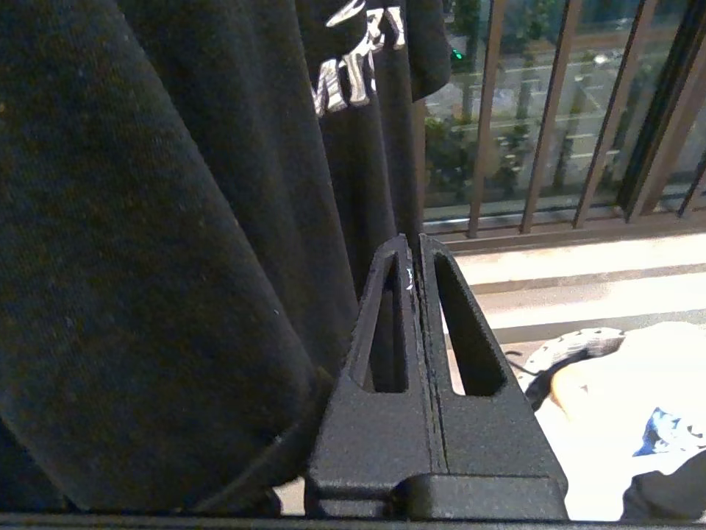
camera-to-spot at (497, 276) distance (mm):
1114
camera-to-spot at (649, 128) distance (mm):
982
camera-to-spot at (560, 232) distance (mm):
1124
